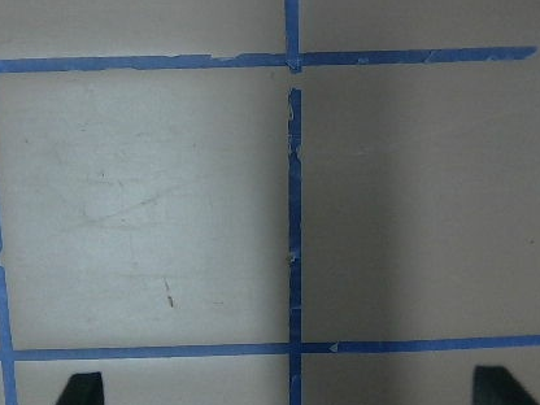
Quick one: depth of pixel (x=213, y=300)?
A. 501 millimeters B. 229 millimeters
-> A.
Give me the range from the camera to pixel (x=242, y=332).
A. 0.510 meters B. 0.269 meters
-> A.
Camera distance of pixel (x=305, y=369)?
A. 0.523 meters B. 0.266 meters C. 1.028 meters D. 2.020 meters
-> A.
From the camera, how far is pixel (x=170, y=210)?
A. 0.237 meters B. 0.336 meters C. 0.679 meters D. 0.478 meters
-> D.
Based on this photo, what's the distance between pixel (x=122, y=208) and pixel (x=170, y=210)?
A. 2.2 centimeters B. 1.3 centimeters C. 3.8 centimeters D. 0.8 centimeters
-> C.
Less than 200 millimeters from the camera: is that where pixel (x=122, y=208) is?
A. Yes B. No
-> B.
